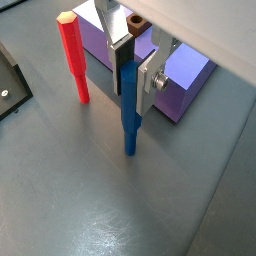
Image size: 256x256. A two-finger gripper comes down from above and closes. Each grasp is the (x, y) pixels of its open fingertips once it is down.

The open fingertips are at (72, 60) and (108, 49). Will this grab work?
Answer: No

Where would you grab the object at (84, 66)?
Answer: [[55, 54], [91, 44]]

